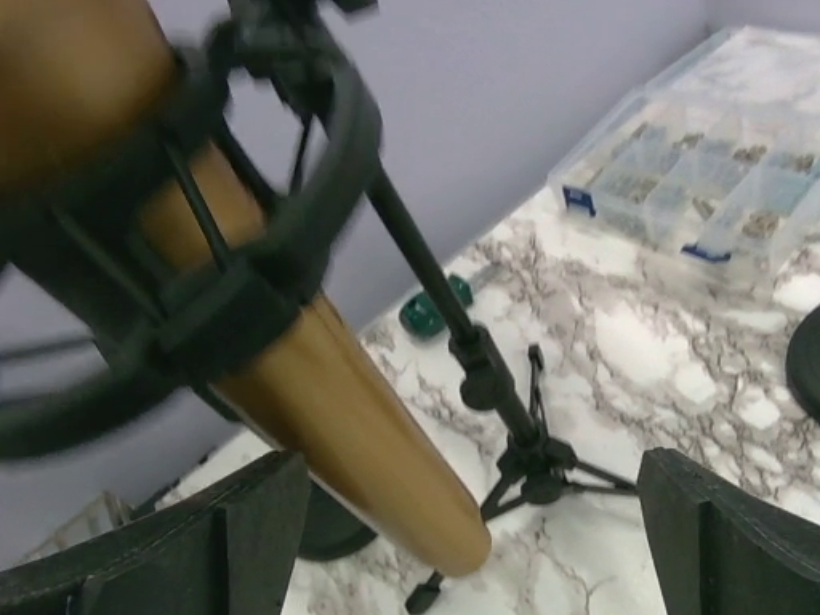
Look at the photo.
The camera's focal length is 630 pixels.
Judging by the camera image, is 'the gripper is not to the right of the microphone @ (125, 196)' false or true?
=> false
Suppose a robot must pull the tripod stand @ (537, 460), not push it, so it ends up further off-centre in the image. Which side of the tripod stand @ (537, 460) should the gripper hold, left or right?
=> right
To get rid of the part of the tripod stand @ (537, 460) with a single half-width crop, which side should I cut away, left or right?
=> right
